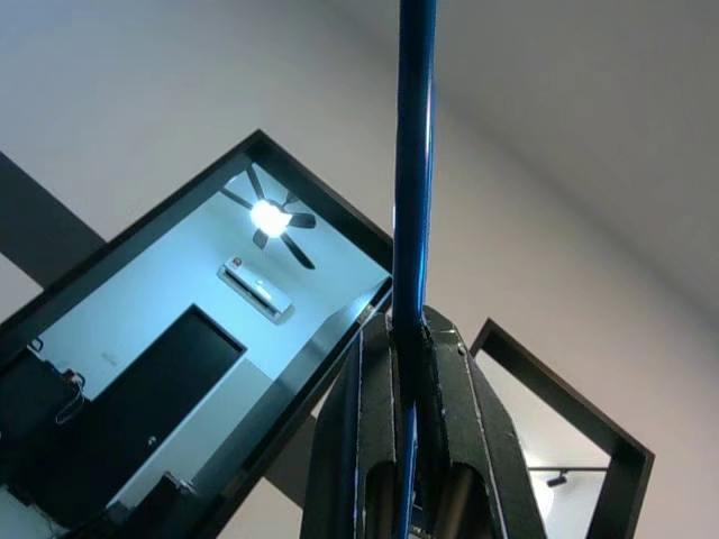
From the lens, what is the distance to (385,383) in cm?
7.6

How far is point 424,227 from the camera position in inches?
3.27

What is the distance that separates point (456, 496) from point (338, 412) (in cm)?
2.2

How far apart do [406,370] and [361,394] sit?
0.054 ft

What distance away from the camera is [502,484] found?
63 mm

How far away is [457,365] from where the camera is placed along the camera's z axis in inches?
3.14

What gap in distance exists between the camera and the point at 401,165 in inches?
3.13

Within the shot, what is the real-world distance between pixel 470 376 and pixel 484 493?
2.0 centimetres

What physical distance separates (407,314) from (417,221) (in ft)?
0.060

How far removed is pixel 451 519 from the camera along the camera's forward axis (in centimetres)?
6.6

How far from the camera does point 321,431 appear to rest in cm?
7.5

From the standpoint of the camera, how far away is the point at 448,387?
0.247 ft

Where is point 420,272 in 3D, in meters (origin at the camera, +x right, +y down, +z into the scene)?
(0.011, 0.001, 0.087)

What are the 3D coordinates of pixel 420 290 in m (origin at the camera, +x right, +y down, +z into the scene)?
(0.012, 0.004, 0.088)

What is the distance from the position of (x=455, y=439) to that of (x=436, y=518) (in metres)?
0.012

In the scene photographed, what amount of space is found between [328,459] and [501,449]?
26 millimetres

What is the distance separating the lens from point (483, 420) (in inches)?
2.80

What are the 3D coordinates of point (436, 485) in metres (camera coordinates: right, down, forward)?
(0.011, 0.033, 0.068)
